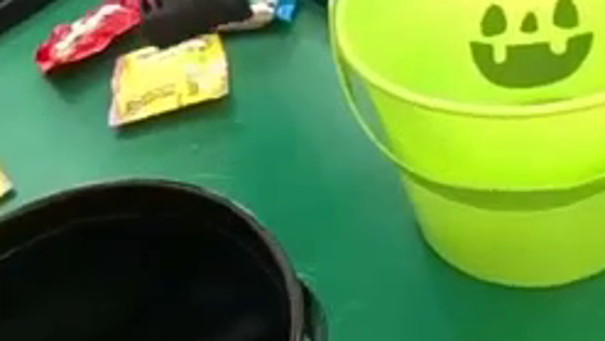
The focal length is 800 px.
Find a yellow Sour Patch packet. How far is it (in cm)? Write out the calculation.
Pixel: (167, 79)
Edge pixels: (112, 93), (225, 60)
Size in the image = sqrt((225 - 112)^2 + (93 - 60)^2) = 118 px
Physical size: about 7.6 cm
Depth = focal length * physical size / size in the image = 800 * 7.6 / 118 = 51.5 cm
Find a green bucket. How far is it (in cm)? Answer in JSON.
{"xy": [532, 20], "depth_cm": 38.1}
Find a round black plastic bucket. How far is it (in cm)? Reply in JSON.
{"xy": [131, 273], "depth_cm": 30.4}
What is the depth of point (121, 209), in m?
0.283
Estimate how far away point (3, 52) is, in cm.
58.8
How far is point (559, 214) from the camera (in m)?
0.304
